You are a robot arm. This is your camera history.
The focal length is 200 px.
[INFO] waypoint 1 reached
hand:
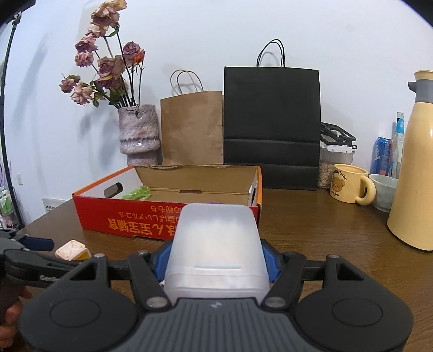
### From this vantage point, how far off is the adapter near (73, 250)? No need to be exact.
around 21 centimetres

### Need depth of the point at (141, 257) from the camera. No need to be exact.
around 9 centimetres

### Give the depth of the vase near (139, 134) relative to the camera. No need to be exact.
around 54 centimetres

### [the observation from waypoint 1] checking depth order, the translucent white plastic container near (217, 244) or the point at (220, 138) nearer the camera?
the translucent white plastic container near (217, 244)

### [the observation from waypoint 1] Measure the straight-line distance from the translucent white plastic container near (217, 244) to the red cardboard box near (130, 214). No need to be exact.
around 22 centimetres

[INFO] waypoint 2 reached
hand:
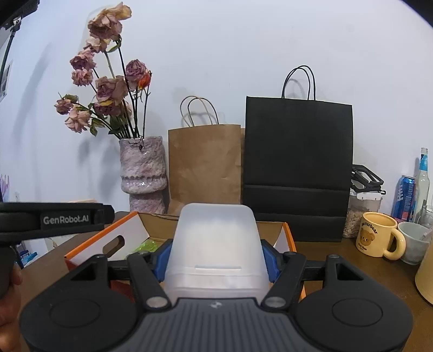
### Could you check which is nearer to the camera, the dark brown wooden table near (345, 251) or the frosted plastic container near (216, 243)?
the frosted plastic container

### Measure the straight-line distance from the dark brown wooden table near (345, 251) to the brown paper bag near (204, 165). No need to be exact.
around 40 centimetres

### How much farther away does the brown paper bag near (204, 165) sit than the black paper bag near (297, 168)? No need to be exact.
around 9 centimetres

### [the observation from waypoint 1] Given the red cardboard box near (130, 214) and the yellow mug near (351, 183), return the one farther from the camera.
the yellow mug

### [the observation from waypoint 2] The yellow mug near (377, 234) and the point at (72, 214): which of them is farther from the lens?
the yellow mug near (377, 234)

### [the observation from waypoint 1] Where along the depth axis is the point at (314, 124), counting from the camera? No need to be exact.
around 44 centimetres

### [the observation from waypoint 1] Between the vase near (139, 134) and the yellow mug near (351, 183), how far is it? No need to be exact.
around 58 centimetres

